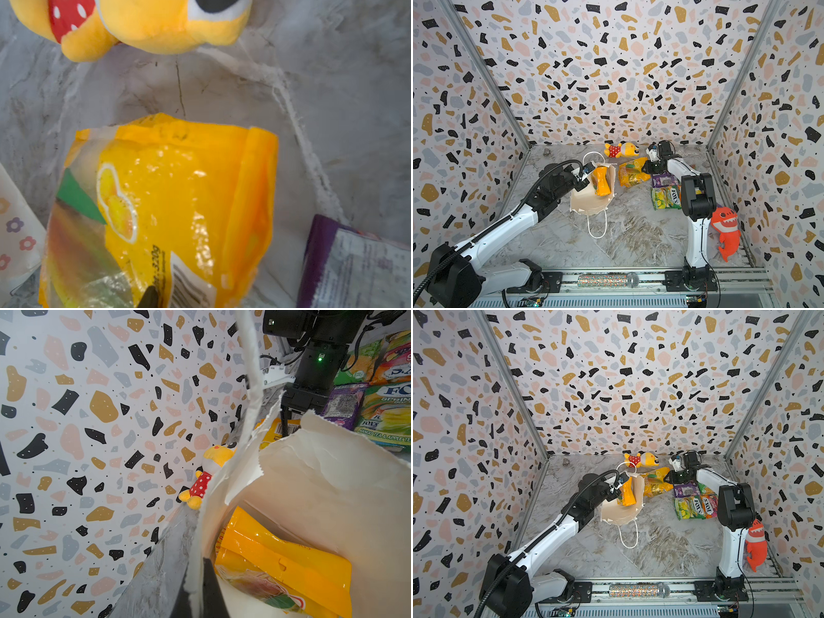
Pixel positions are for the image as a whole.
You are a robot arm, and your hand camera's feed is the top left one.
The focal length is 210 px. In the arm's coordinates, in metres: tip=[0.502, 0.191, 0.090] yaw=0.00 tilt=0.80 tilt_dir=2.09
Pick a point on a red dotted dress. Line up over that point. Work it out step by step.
Red dotted dress: at (70, 10)
Where the gripper would land: (182, 296)
Gap right in the image ~ -0.104 m
Gap up in the image ~ 0.194 m
Image right, in the arm's axes = (cos(yaw), sin(yaw)) = (cos(0.00), sin(0.00)) = (1.000, 0.000)
Image up, in the arm's axes = (-sin(yaw), cos(yaw)) = (0.000, 1.000)
Move = gap right * image right + gap up * image up = -0.104 * (1.000, 0.000) + 0.194 * (0.000, 1.000) = (-0.104, 0.194) m
Goal = tip + move = (0.502, 0.191) + (-0.104, 0.194) = (0.398, 0.385) m
Distance to move = sqrt((-0.104)**2 + 0.194**2) = 0.220 m
Lined up before moving (within 0.02 m)? 0.220 >= 0.02, so no
